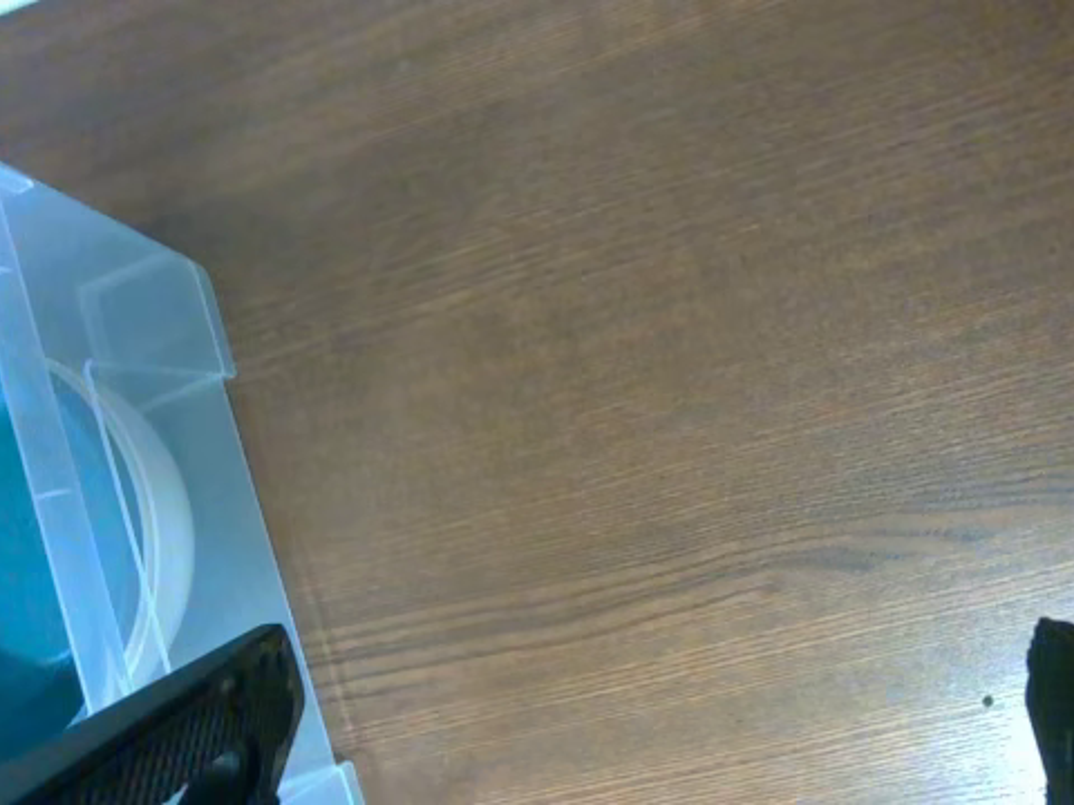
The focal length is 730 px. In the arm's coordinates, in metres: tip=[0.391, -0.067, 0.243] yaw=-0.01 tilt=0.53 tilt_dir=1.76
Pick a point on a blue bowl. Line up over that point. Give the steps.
Blue bowl: pixel (10, 692)
Where the gripper would land: (710, 524)
Offset right in the image ≈ -0.335 m
Offset up in the image ≈ -0.082 m
Image right, in the arm's axes = (cos(yaw), sin(yaw)) = (cos(-0.01), sin(-0.01)) = (1.000, -0.010)
Image up, in the arm's axes = (-sin(yaw), cos(yaw)) = (0.010, 1.000)
Move = offset right * image right + offset up * image up = -0.335 * (1.000, -0.010) + (-0.082) * (0.010, 1.000) = (-0.336, -0.079) m
Goal = tip + move = (0.391, -0.067) + (-0.336, -0.079) = (0.055, -0.146) m
Distance to move = sqrt((-0.336)^2 + (-0.079)^2) = 0.345 m
Lined up already (within 0.02 m)? 0.345 >= 0.02, so no
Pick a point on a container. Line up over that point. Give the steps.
Container: pixel (68, 294)
Where the gripper would land: (710, 524)
Offset right in the image ≈ -0.254 m
Offset up in the image ≈ 0.095 m
Image right, in the arm's axes = (cos(yaw), sin(yaw)) = (cos(-0.01), sin(-0.01)) = (1.000, -0.010)
Image up, in the arm's axes = (-sin(yaw), cos(yaw)) = (0.010, 1.000)
Move = offset right * image right + offset up * image up = -0.254 * (1.000, -0.010) + 0.095 * (0.010, 1.000) = (-0.253, 0.098) m
Goal = tip + move = (0.391, -0.067) + (-0.253, 0.098) = (0.138, 0.031) m
Distance to move = sqrt((-0.253)^2 + 0.098^2) = 0.271 m
Lined up already (within 0.02 m)? 0.271 >= 0.02, so no
